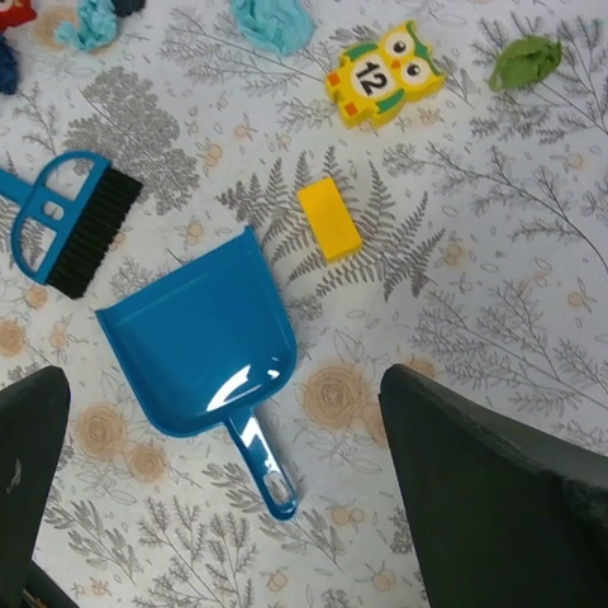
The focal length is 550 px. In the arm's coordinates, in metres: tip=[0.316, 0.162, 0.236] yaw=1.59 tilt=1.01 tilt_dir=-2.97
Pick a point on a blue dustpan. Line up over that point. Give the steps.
Blue dustpan: at (200, 338)
Going straight down, the gripper lands at: (306, 376)
Error right in the image ≈ -0.074 m
Error up in the image ≈ 0.027 m
Image right, in the arm's axes = (cos(yaw), sin(yaw)) = (cos(1.59), sin(1.59)) = (-0.019, 1.000)
Image up, in the arm's axes = (-sin(yaw), cos(yaw)) = (-1.000, -0.019)
Move = error right * image right + error up * image up = -0.074 * (-0.019, 1.000) + 0.027 * (-1.000, -0.019) = (-0.026, -0.075) m
Goal = tip + move = (0.316, 0.162) + (-0.026, -0.075) = (0.290, 0.087) m
Length of the move = sqrt((-0.026)^2 + (-0.075)^2) = 0.079 m
Lined up before moving (within 0.02 m)? 0.079 >= 0.02, so no
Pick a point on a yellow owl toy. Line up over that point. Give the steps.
Yellow owl toy: at (388, 75)
Going straight down, the gripper lands at: (306, 376)
Error right in the image ≈ 0.061 m
Error up in the image ≈ 0.200 m
Image right, in the arm's axes = (cos(yaw), sin(yaw)) = (cos(1.59), sin(1.59)) = (-0.019, 1.000)
Image up, in the arm's axes = (-sin(yaw), cos(yaw)) = (-1.000, -0.019)
Move = error right * image right + error up * image up = 0.061 * (-0.019, 1.000) + 0.200 * (-1.000, -0.019) = (-0.201, 0.057) m
Goal = tip + move = (0.316, 0.162) + (-0.201, 0.057) = (0.115, 0.219) m
Length of the move = sqrt((-0.201)^2 + 0.057^2) = 0.209 m
Lined up before moving (within 0.02 m)? 0.209 >= 0.02, so no
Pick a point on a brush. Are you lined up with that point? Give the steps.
Brush: at (85, 218)
Going straight down, the gripper lands at: (306, 376)
Error right in the image ≈ -0.164 m
Error up in the image ≈ 0.120 m
Image right, in the arm's axes = (cos(yaw), sin(yaw)) = (cos(1.59), sin(1.59)) = (-0.019, 1.000)
Image up, in the arm's axes = (-sin(yaw), cos(yaw)) = (-1.000, -0.019)
Move = error right * image right + error up * image up = -0.164 * (-0.019, 1.000) + 0.120 * (-1.000, -0.019) = (-0.117, -0.166) m
Goal = tip + move = (0.316, 0.162) + (-0.117, -0.166) = (0.199, -0.004) m
Length of the move = sqrt((-0.117)^2 + (-0.166)^2) = 0.203 m
Lined up (within 0.02 m)? 0.203 >= 0.02, so no
